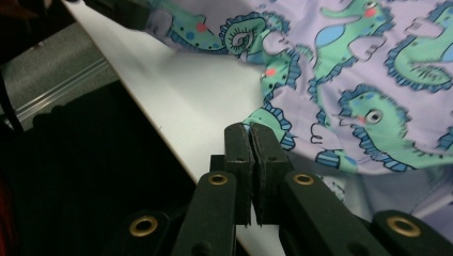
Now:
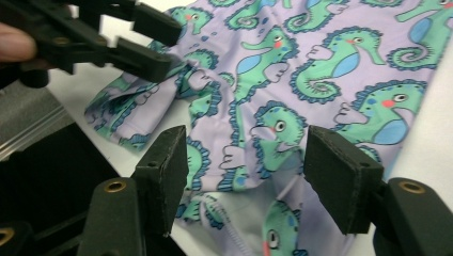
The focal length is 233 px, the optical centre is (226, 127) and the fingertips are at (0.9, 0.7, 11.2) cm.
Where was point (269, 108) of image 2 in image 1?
[360, 93]
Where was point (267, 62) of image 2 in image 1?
[354, 34]
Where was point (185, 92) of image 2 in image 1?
[255, 55]
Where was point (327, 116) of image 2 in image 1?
[439, 110]
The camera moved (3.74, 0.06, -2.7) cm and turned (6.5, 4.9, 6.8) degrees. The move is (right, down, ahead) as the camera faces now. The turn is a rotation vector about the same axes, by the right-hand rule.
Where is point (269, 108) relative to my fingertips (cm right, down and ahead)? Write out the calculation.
Same point in image 1: (360, 93)
Lens distortion: small
Without the rotation = (360, 93) rotated by (-6.5, -4.9, -6.8) degrees = (330, 107)
Parallax in x = 330 − 269 = 61 px
Pixels from centre = 330 − 226 = 104 px
Depth = (focal length × move right − pixels from centre × move ahead) / parallax = (233 × 3.74 − 104 × (-2.7)) / 61 = (871.42 − (-280.8)) / 61 = 1152.22 / 61 = 18.9 cm
Right of the camera = (x − centre x) × depth / focal length = (269 − 226) × 18.9 / 233 = 3.5 cm
Down from the camera = (y − centre y) × depth / focal length = (108 − 127) × 18.9 / 233 = -1.5 cm
From the fingertips = (right, down, depth) − fingertips = (3.5, -1.5, 18.9) − (0.9, 0.7, 11.2) = (2.6, -2.2, 7.7) cm
Would the fingertips close on that exact spot? no
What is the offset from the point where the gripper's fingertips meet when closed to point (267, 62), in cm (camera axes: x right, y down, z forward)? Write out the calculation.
Same point in image 1: (354, 34)
Lens distortion: small
Without the rotation = (354, 34) rotated by (-6.5, -4.9, -6.8) degrees = (316, 54)
Parallax in x = 316 − 267 = 49 px
Pixels from centre = 316 − 226 = 90 px
Depth = (focal length × move right − pixels from centre × move ahead) / parallax = (233 × 3.74 − 90 × (-2.7)) / 49 = (871.42 − (-243)) / 49 = 1114.42 / 49 = 22.7 cm
Right of the camera = (x − centre x) × depth / focal length = (267 − 226) × 22.7 / 233 = 4.0 cm
Down from the camera = (y − centre y) × depth / focal length = (62 − 127) × 22.7 / 233 = -6.3 cm
From the fingertips = (right, down, depth) − fingertips = (4.0, -6.3, 22.7) − (0.9, 0.7, 11.2) = (3.1, -7.0, 11.5) cm
Would the fingertips close on that exact spot? no
